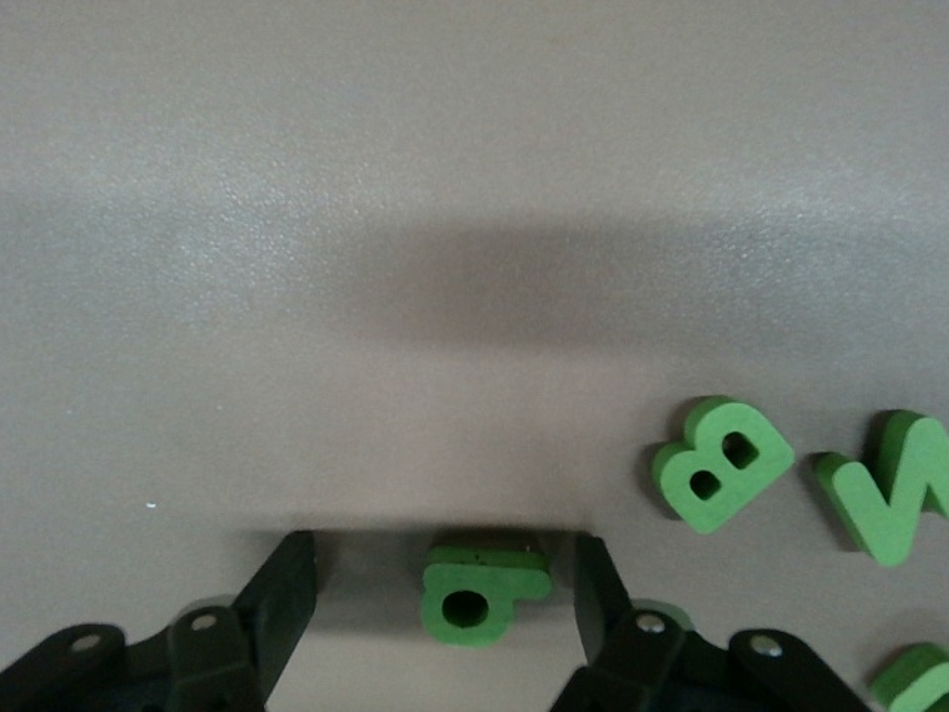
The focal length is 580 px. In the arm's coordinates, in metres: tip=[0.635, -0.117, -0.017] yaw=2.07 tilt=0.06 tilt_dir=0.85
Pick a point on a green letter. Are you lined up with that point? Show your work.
Green letter: at (482, 595)
Where the gripper would land: (443, 579)
Offset right in the image: about 0.011 m
Offset up in the image: about 0.003 m
Image right, in the arm's axes = (cos(yaw), sin(yaw)) = (cos(2.07), sin(2.07)) = (-0.479, 0.878)
Image up, in the arm's axes = (-sin(yaw), cos(yaw)) = (-0.878, -0.479)
Move = offset right * image right + offset up * image up = 0.011 * (-0.479, 0.878) + 0.003 * (-0.878, -0.479) = (-0.008, 0.008) m
Target = tip + move = (0.635, -0.117) + (-0.008, 0.008) = (0.627, -0.109) m
Distance to move = sqrt((-0.008)^2 + 0.008^2) = 0.011 m
Lined up (within 0.02 m)? 0.011 < 0.02, so yes
